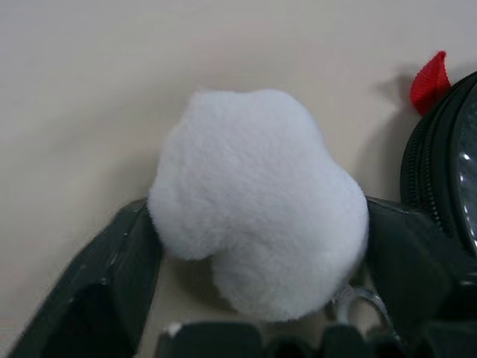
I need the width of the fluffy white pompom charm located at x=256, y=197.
Around 61mm across.

